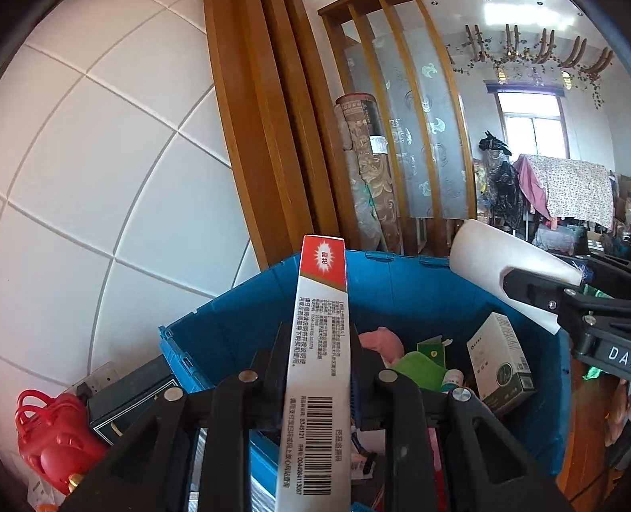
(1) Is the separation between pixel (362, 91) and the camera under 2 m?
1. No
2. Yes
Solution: 2
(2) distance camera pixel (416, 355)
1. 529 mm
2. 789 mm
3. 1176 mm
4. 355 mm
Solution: 4
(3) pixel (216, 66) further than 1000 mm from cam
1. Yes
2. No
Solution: 2
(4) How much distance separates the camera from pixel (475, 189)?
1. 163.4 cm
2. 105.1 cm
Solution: 2
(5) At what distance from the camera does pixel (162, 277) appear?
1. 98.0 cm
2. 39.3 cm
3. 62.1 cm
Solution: 3
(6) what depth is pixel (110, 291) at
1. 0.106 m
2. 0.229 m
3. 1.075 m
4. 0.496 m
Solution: 4
